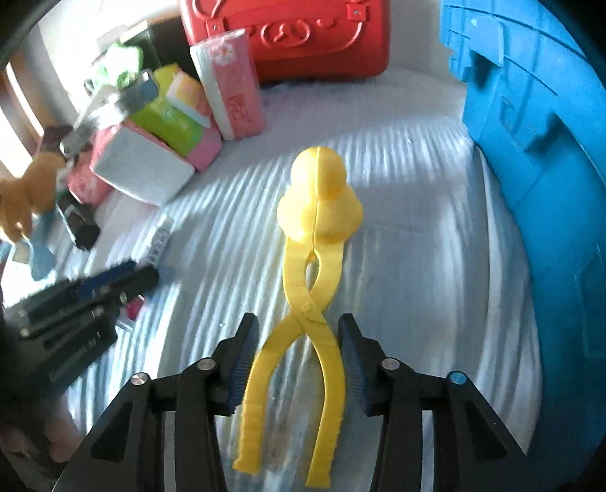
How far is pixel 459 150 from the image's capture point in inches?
6.81

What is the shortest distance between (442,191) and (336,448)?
0.187 metres

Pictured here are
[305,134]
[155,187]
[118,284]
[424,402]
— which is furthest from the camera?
[305,134]

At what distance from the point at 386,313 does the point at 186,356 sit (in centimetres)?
11.9

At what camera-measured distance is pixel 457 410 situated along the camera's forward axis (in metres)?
0.049

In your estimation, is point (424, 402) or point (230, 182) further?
point (230, 182)

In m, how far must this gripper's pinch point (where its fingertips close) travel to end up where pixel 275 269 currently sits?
0.035

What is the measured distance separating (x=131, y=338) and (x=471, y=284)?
0.232m

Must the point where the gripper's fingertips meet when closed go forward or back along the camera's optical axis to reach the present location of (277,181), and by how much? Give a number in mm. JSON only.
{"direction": "forward", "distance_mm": 44}

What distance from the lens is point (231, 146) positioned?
0.669ft

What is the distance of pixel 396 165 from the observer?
0.170m

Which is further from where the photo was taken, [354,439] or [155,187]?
[155,187]

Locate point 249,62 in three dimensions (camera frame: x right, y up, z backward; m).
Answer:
(-0.047, 0.186, -0.160)

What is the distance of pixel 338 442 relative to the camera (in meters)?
0.091

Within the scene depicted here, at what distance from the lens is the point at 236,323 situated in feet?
0.417

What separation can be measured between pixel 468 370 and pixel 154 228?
245mm

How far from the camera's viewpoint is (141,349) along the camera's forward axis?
0.123 meters

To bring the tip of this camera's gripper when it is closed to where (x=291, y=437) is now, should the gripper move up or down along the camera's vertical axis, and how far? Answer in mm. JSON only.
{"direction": "down", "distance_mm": 56}

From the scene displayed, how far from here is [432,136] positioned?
0.188 m

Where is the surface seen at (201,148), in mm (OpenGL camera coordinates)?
(-94, 106, -194)

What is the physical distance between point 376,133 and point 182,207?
188mm

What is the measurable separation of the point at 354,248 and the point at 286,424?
109mm

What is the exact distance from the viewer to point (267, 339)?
4.29 inches

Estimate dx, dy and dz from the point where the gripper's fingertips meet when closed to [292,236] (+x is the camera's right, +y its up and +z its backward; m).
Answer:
(-0.004, 0.049, -0.003)

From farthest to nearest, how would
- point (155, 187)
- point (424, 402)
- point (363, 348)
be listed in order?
point (155, 187)
point (363, 348)
point (424, 402)

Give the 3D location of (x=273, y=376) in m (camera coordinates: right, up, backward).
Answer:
(-0.013, -0.062, -0.112)

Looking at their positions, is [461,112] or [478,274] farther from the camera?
[461,112]
